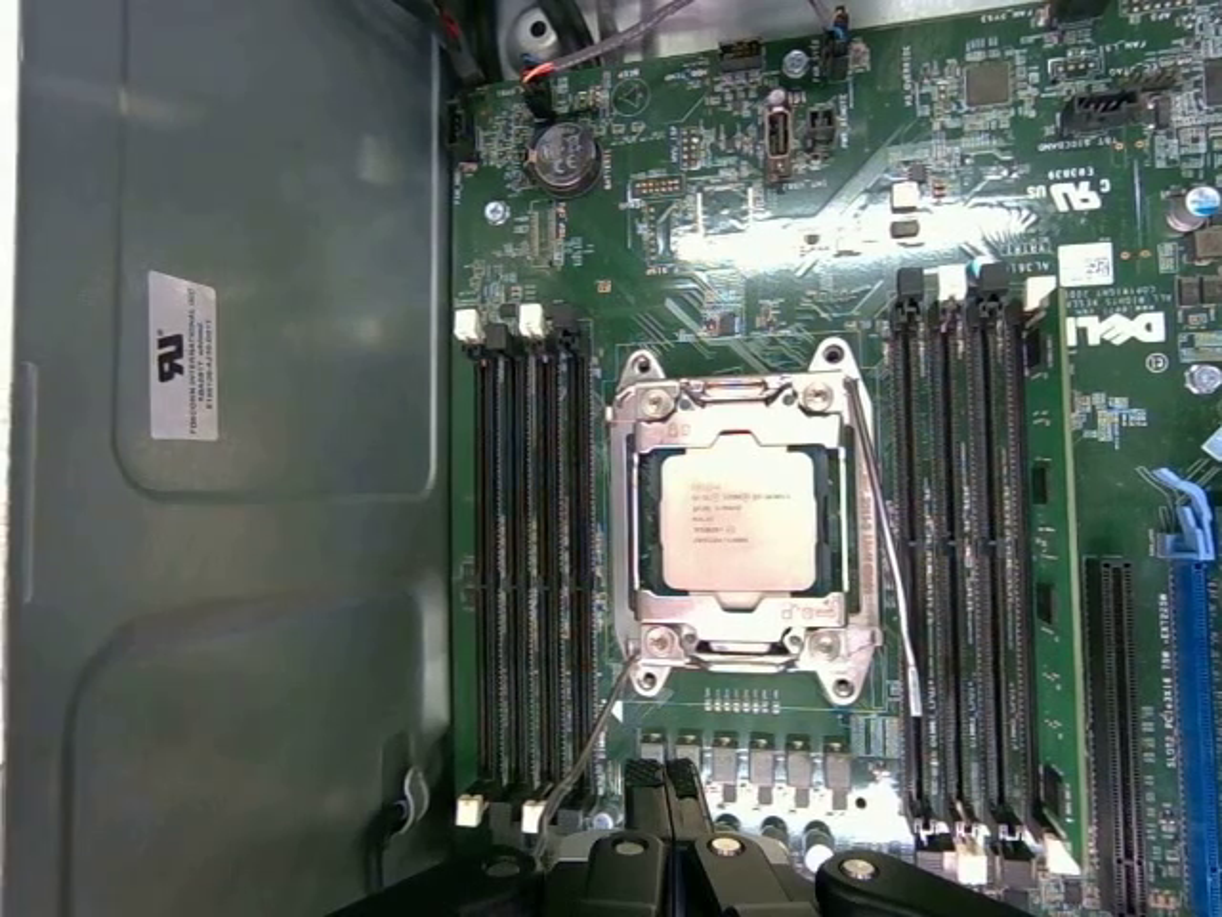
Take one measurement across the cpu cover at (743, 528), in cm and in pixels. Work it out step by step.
True span: about 8.3 cm
Edge pixels: (737, 377), (749, 671)
Span in pixels = sqrt((749 - 737)^2 + (671 - 377)^2) = 294 px
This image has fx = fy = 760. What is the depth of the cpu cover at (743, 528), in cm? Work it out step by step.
Depth = focal length * true span / span in pixels = 760 * 8.3 / 294 = 21.5 cm
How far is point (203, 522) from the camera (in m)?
0.145
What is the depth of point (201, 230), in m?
0.145
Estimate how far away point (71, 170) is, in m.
0.118
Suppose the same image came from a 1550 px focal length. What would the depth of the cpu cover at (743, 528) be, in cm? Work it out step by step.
Depth = focal length * true span / span in pixels = 1550 * 8.3 / 294 = 43.8 cm
